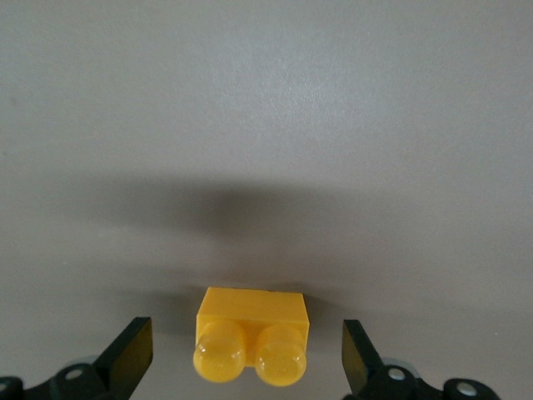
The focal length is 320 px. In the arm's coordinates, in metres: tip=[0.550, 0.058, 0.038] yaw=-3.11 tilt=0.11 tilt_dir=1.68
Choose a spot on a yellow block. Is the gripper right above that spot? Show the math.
Yellow block: at (246, 327)
Where the gripper would land: (250, 303)
Offset right in the image ≈ -0.002 m
Offset up in the image ≈ -0.009 m
Image right, in the arm's axes = (cos(yaw), sin(yaw)) = (cos(-3.11), sin(-3.11)) = (-1.000, -0.032)
Image up, in the arm's axes = (-sin(yaw), cos(yaw)) = (0.032, -1.000)
Move = offset right × image right + offset up × image up = -0.002 × (-1.000, -0.032) + (-0.009) × (0.032, -1.000) = (0.002, 0.009) m
Target = tip + move = (0.550, 0.058) + (0.002, 0.009) = (0.552, 0.067) m
Distance to move = √(0.002² + 0.009²) = 0.009 m
Lined up (within 0.02 m)? 0.009 < 0.02, so yes
